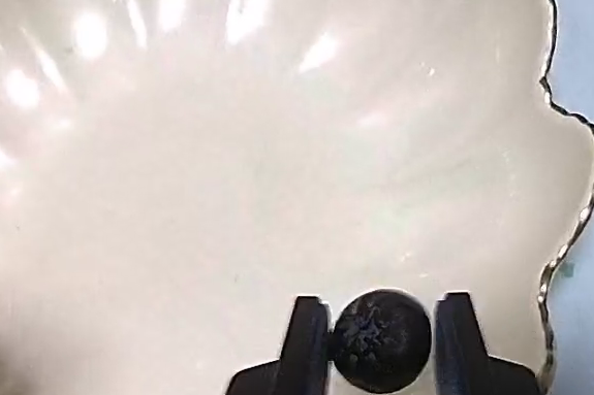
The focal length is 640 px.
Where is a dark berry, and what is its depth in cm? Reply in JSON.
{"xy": [382, 338], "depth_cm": 11.4}
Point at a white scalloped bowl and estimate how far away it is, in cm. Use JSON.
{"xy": [183, 161], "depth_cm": 24.2}
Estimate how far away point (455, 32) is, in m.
0.217
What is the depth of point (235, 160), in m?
0.241
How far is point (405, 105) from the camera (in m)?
0.234
